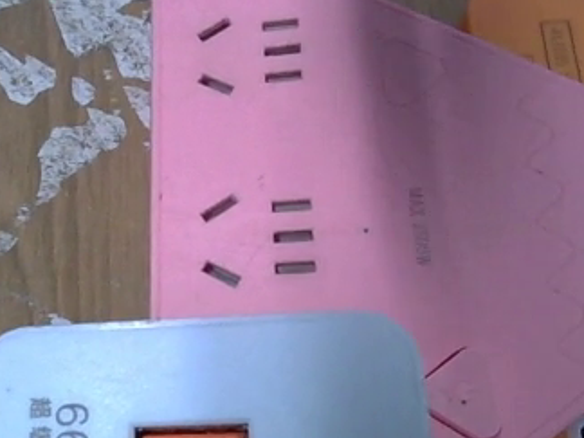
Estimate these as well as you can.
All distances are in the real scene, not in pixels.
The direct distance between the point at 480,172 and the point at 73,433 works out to 3.9 in.
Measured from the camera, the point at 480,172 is 5.7 in away.
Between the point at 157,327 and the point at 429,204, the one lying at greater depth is the point at 429,204.
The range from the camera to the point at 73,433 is 2.9 in.
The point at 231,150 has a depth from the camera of 5.7 in.
